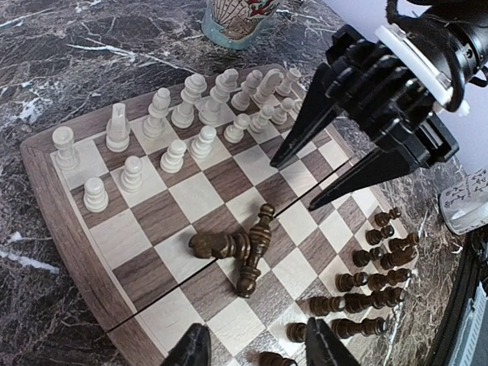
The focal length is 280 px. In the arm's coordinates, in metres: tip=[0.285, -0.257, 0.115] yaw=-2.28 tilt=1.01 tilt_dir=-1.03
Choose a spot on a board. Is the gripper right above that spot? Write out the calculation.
Board: at (45, 181)
Spot straight below the gripper: (191, 330)
Error right in the image ~ -0.115 m
Error up in the image ~ 0.078 m
Image right, in the arm's axes = (cos(yaw), sin(yaw)) = (cos(-2.28), sin(-2.28)) = (-0.651, -0.759)
Image up, in the arm's axes = (-sin(yaw), cos(yaw)) = (0.759, -0.651)
Move = error right * image right + error up * image up = -0.115 * (-0.651, -0.759) + 0.078 * (0.759, -0.651) = (0.134, 0.037) m
Target = tip + move = (0.285, -0.257) + (0.134, 0.037) = (0.419, -0.220) m
Distance to move = sqrt(0.134**2 + 0.037**2) = 0.139 m
Lined up (within 0.02 m)? 0.139 >= 0.02, so no
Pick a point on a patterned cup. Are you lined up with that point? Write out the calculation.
Patterned cup: at (243, 15)
Spot straight below the gripper: (191, 330)
Error right in the image ~ 0.009 m
Error up in the image ~ 0.311 m
Image right, in the arm's axes = (cos(yaw), sin(yaw)) = (cos(-2.28), sin(-2.28)) = (-0.651, -0.759)
Image up, in the arm's axes = (-sin(yaw), cos(yaw)) = (0.759, -0.651)
Move = error right * image right + error up * image up = 0.009 * (-0.651, -0.759) + 0.311 * (0.759, -0.651) = (0.230, -0.209) m
Target = tip + move = (0.285, -0.257) + (0.230, -0.209) = (0.515, -0.466) m
Distance to move = sqrt(0.230**2 + (-0.209)**2) = 0.311 m
Lined up (within 0.02 m)? 0.311 >= 0.02, so no
